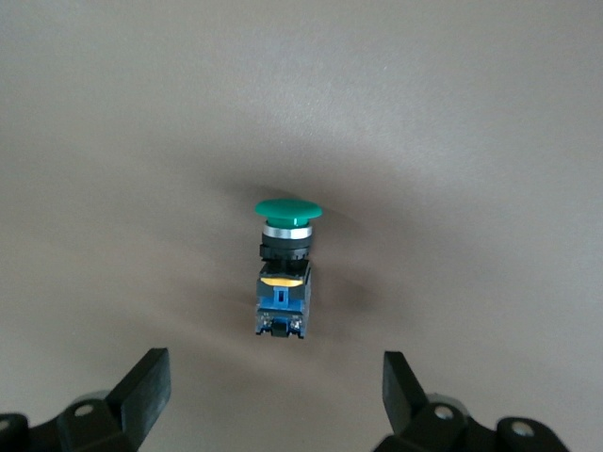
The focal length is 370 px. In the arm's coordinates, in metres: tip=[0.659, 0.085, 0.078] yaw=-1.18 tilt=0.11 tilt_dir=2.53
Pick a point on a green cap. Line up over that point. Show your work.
Green cap: at (287, 214)
Spot straight below the gripper: (291, 317)
Error right in the picture ≈ -0.001 m
Error up in the picture ≈ 0.060 m
Picture right, in the arm's axes = (cos(yaw), sin(yaw)) = (cos(-1.18), sin(-1.18)) = (0.381, -0.925)
Picture up, in the arm's axes = (-sin(yaw), cos(yaw)) = (0.925, 0.381)
Move = error right × picture right + error up × picture up = -0.001 × (0.381, -0.925) + 0.060 × (0.925, 0.381) = (0.055, 0.024) m
Goal = tip + move = (0.659, 0.085) + (0.055, 0.024) = (0.714, 0.109) m
Distance to move = √(0.055² + 0.024²) = 0.060 m
Lined up to begin with (within 0.02 m)? 0.060 ≥ 0.02, so no
